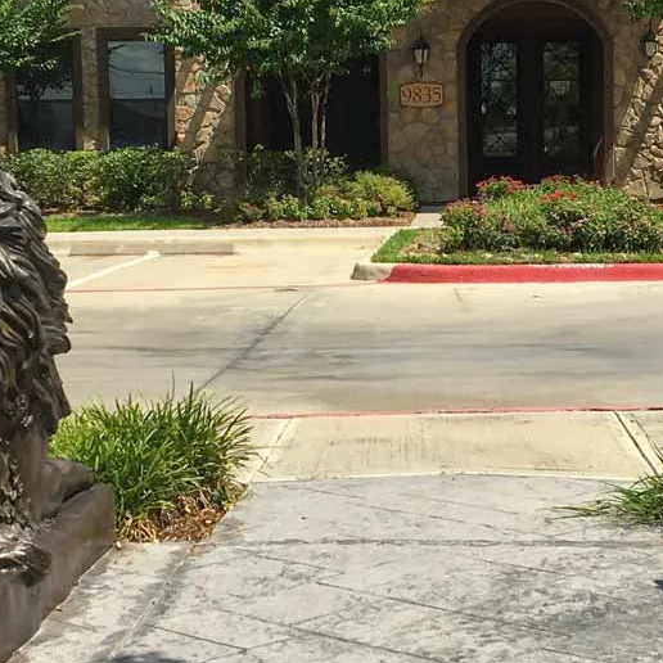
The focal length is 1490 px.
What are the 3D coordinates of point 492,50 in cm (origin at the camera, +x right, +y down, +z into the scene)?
(323, -561, 2971)

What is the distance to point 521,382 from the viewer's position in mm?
10715

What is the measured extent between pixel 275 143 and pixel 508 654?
25.3m

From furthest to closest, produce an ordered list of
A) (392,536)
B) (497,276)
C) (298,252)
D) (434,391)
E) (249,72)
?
(249,72) > (298,252) > (497,276) > (434,391) > (392,536)

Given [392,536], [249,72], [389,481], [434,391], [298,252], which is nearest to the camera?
[392,536]

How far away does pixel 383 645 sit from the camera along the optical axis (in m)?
4.79

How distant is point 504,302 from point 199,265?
6034 mm

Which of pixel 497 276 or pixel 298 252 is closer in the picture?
pixel 497 276

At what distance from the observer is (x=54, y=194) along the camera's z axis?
28.1 meters

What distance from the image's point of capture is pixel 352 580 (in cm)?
560

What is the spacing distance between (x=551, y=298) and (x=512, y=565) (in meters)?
10.6

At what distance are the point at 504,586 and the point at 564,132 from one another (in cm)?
2490

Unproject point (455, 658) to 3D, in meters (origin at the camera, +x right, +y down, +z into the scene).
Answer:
(0.39, 1.03, 4.65)

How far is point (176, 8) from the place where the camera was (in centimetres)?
2733

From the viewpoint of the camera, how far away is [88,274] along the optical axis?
64.9 feet

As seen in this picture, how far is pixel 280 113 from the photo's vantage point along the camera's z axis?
29.3 metres

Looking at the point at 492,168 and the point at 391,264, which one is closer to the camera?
the point at 391,264

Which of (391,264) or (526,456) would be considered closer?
(526,456)

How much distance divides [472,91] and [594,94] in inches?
99.0

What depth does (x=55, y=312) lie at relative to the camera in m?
5.14

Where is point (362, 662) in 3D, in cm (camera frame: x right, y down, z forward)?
(10, 103, 463)

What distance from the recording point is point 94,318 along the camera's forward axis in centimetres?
1533

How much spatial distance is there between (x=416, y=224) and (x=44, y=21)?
27.3 feet
